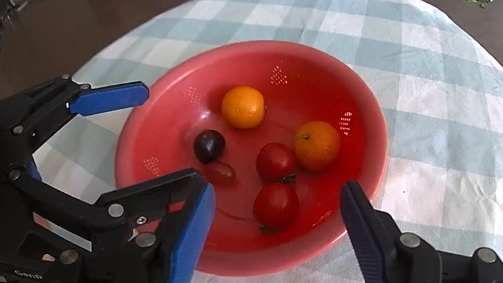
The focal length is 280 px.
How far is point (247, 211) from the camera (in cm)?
20.6
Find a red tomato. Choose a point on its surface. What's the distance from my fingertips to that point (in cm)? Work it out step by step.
Where the fingertips would meet: pixel (278, 192), depth ≈ 12.9 cm
Red tomato: pixel (276, 205), depth ≈ 18.1 cm
Ahead = object depth − fingertip depth = 18.1 − 12.9 = 5.2 cm
Right of the fingertips ≈ -0.1 cm
Down from the fingertips ≈ 2.4 cm
Total distance = √(ahead² + right² + down²) = √(5.2² + (-0.1)² + 2.4²) = 5.7 cm
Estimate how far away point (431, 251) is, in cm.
6.2
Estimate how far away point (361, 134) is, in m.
0.187
